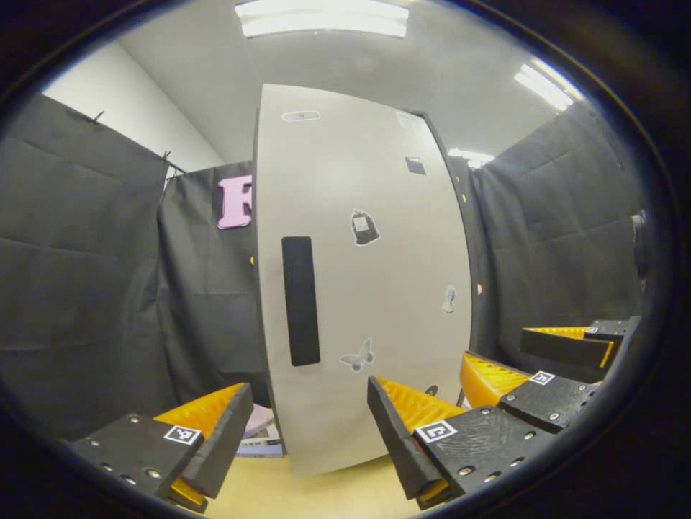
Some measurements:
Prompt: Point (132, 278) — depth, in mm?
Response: 666 mm.

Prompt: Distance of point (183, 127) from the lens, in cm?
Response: Roughly 151.1 cm from the viewpoint.

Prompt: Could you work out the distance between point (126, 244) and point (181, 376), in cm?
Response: Straight line: 73.1 cm.

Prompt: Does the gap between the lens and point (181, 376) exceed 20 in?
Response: Yes.

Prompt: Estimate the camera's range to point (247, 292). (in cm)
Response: 90.3 cm from the camera.

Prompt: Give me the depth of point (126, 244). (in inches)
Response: It's 25.7 in away.

